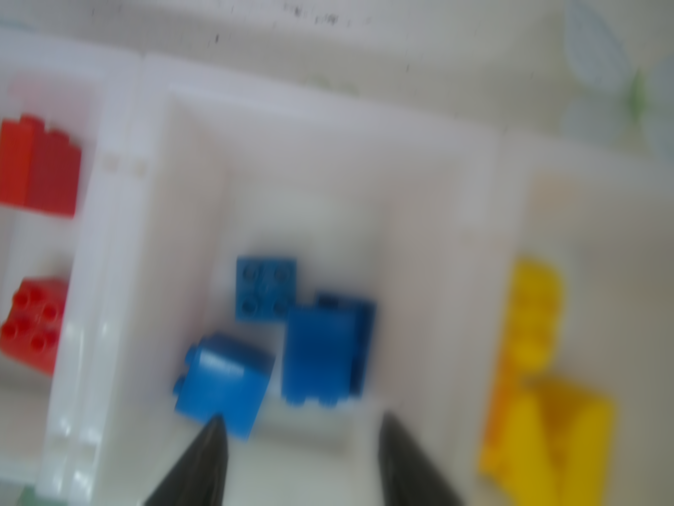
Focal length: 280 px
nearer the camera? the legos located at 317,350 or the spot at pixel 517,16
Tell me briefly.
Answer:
The legos located at 317,350 sits closer.
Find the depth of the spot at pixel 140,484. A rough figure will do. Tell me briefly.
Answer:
Close to 118 millimetres.
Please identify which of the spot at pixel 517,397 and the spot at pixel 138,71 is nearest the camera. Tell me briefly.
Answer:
The spot at pixel 138,71, I think.
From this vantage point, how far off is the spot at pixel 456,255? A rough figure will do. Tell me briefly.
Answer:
It's roughly 108 millimetres from the lens.
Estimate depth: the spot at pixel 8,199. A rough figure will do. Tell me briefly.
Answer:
The depth is 120 millimetres.
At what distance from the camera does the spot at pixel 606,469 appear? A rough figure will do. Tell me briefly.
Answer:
148 millimetres from the camera.
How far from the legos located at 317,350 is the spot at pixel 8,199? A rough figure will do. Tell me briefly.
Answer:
Roughly 166 millimetres in a straight line.
